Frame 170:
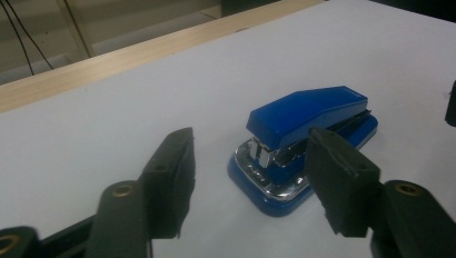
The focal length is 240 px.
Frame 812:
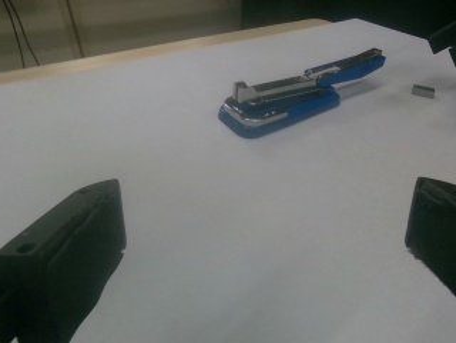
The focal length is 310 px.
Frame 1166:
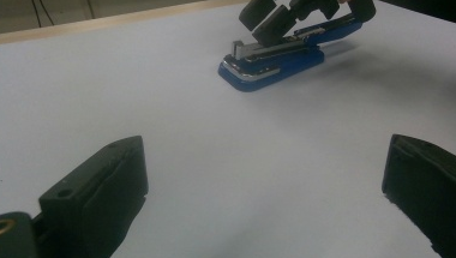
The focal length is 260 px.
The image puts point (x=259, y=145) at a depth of 21.6 cm.
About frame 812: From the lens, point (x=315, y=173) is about 25.2 cm away.
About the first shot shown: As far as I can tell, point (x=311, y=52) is 31.2 cm from the camera.
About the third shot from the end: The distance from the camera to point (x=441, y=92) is 25.4 cm.
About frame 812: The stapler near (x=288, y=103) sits 30.8 cm from the camera.
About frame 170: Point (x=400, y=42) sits 33.3 cm from the camera.
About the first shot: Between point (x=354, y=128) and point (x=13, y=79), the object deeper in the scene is point (x=13, y=79).
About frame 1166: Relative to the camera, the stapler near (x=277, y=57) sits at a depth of 28.8 cm.
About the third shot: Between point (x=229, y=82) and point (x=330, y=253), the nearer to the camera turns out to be point (x=330, y=253).
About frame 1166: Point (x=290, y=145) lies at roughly 21.7 cm from the camera.
